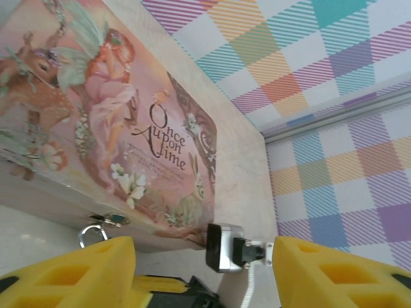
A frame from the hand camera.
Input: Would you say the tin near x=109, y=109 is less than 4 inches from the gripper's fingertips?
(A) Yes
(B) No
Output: B
